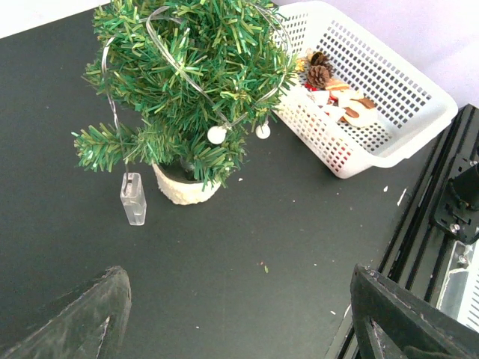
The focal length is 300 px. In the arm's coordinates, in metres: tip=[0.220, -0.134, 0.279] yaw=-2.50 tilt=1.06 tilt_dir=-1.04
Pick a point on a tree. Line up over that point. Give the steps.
Tree: at (220, 40)
Where the gripper would land: (192, 353)
Gap right in the picture ≈ -0.012 m (as if seen from straight overhead; perspective puts the point's pixel right of the landing spot)
Gap up in the picture ≈ 0.179 m
Picture right, in the arm's axes = (cos(yaw), sin(yaw)) = (cos(-2.50), sin(-2.50)) = (-0.801, -0.598)
Picture up, in the arm's axes = (-sin(yaw), cos(yaw)) = (0.598, -0.801)
Move = gap right · picture right + gap up · picture up = -0.012 · (-0.801, -0.598) + 0.179 · (0.598, -0.801) = (0.117, -0.136) m
Goal = tip + move = (0.220, -0.134) + (0.117, -0.136) = (0.337, -0.270) m
Length of the move = √(0.117² + (-0.136)²) = 0.179 m
Lined up already (within 0.02 m)? 0.179 ≥ 0.02, so no
